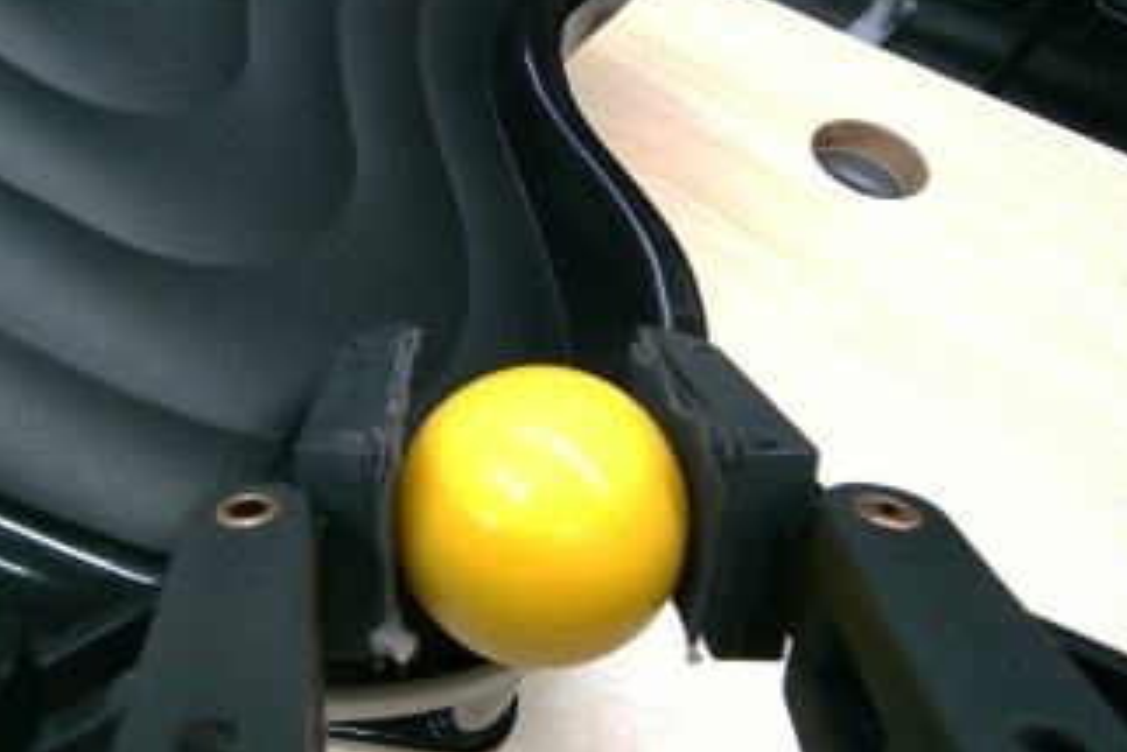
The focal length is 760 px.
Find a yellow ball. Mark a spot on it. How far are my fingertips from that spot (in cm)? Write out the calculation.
Where the fingertips would meet: at (514, 386), depth ~ 11.2 cm
Yellow ball: at (540, 508), depth ~ 7.7 cm
Forward = object depth - fingertip depth = 7.7 - 11.2 = -3.5 cm
Right of the fingertips ~ 0.0 cm
Down from the fingertips ~ 1.0 cm
Distance = sqrt(forward**2 + right**2 + down**2) = sqrt((-3.5)**2 + 0.0**2 + 1.0**2) = 3.6 cm
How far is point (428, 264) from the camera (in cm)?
14.9
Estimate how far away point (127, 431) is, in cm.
9.5
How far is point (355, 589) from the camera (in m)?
0.076
